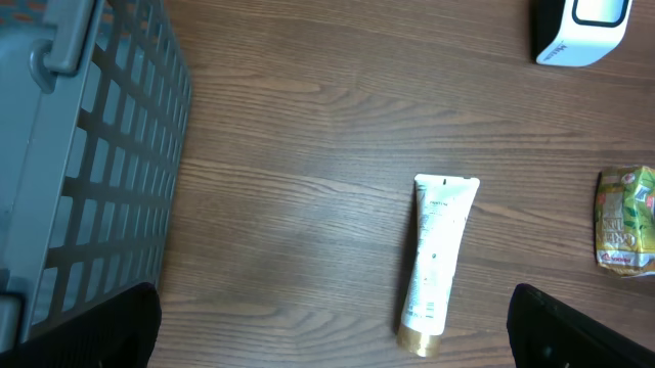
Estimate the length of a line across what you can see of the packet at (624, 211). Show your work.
Physical span ~ 14.2 cm
Endpoints: (624, 167), (624, 276)
Span in the image = 276 - 167 = 109 px
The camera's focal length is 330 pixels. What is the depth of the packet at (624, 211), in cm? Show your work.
Depth = focal length * physical span / span in the image = 330 * 14.2 / 109 = 43.0 cm
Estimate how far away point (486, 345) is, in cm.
42.0
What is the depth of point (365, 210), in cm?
42.2
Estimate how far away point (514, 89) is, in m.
0.464
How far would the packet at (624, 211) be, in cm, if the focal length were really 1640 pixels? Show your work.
Depth = focal length * physical span / span in the image = 1640 * 14.2 / 109 = 213.7 cm
